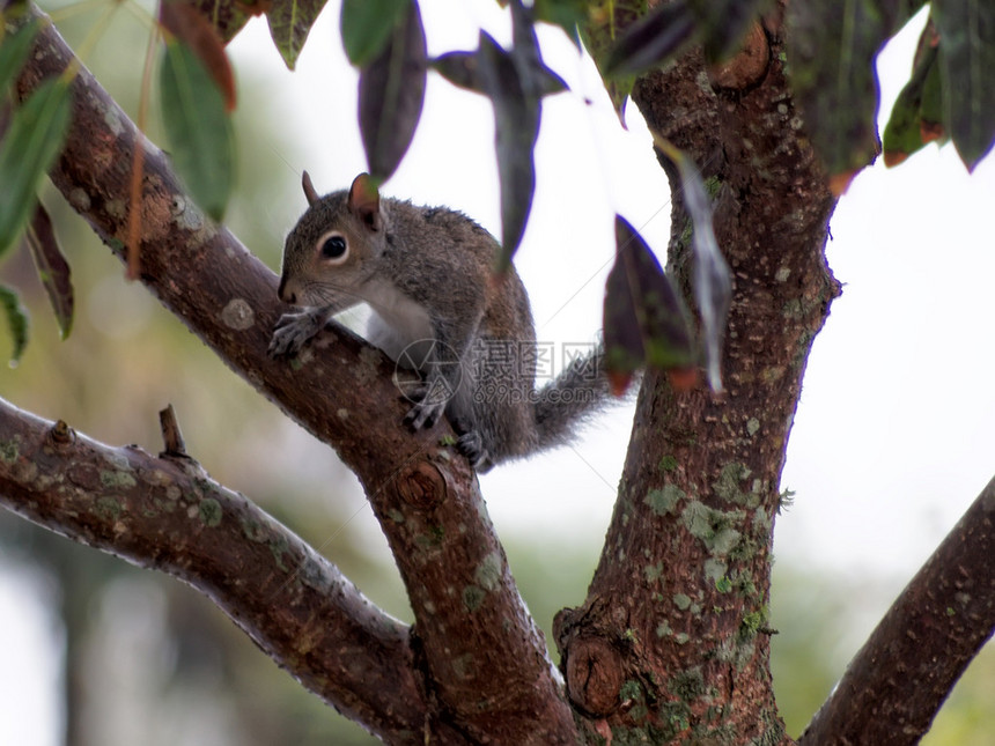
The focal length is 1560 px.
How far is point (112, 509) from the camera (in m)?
0.59
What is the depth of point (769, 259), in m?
0.56
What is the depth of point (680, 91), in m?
0.59
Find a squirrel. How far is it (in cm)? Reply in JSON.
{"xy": [434, 319], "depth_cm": 78.3}
